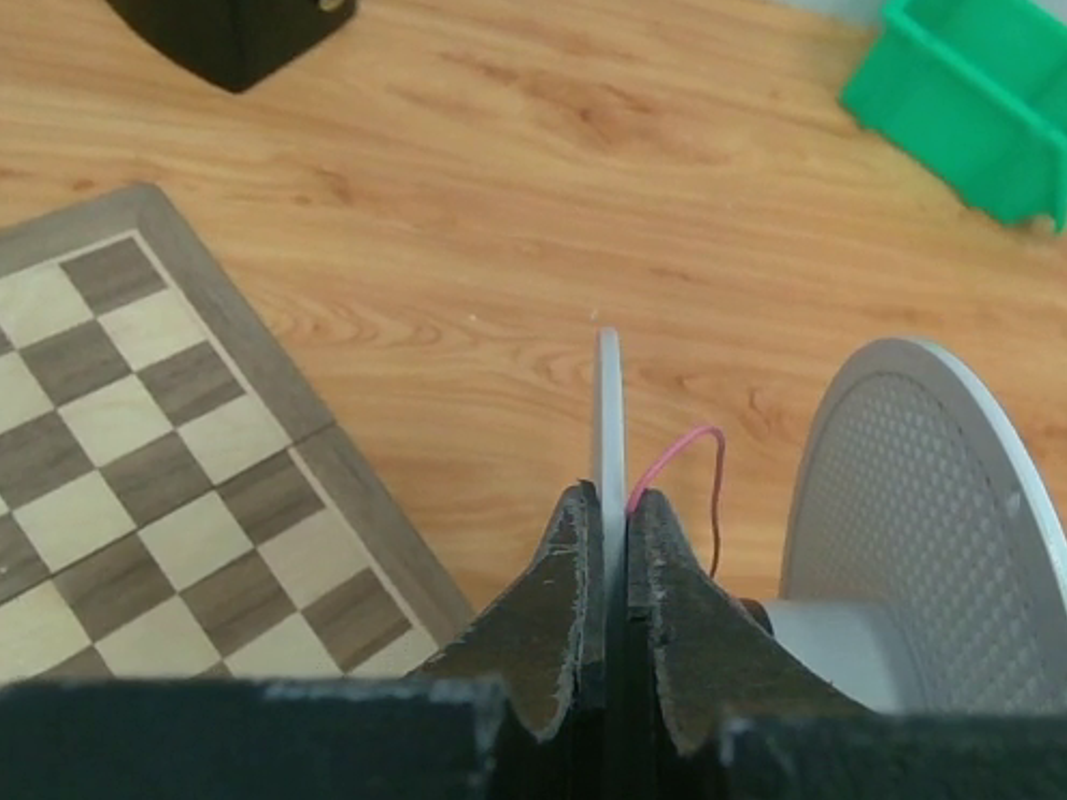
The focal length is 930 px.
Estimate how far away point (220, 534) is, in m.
0.35
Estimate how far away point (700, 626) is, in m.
0.09
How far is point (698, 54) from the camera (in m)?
0.61
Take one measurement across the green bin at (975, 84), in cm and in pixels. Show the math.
Actual size ~ 13.4 cm
Opposite edges: (934, 171), (1049, 15)
Apparent size = sqrt((1049 - 934)**2 + (171 - 15)**2) = 194 px
